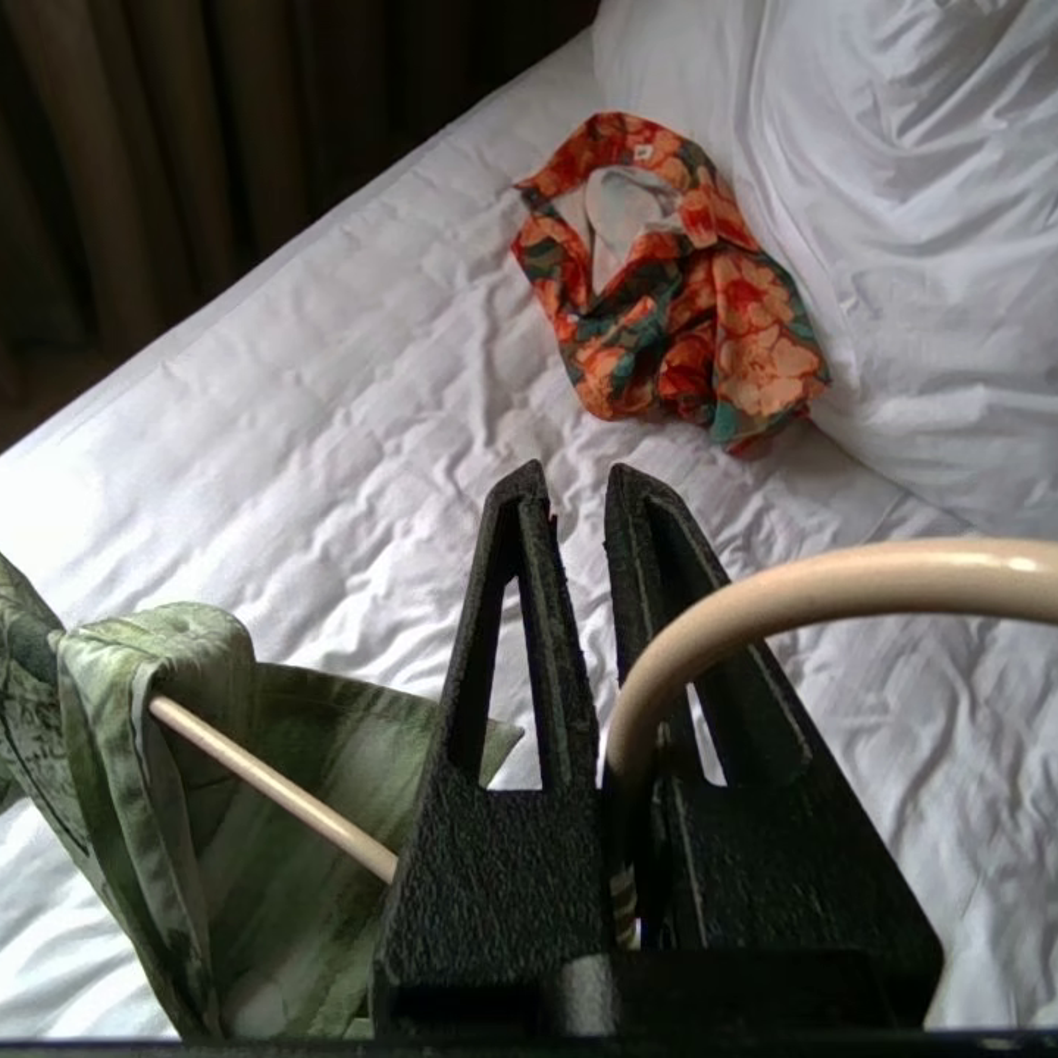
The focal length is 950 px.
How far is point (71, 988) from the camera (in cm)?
64.5
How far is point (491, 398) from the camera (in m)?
0.964
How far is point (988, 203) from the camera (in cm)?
81.2
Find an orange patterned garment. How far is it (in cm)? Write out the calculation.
Pixel: (673, 306)
Edges: (558, 344), (751, 237)
Size in pixels = sqrt((751 - 558)^2 + (344 - 237)^2) = 221 px
Real size ≈ 22.3 cm
Depth = focal length * real size / size in pixels = 950 * 22.3 / 221 = 95.9 cm
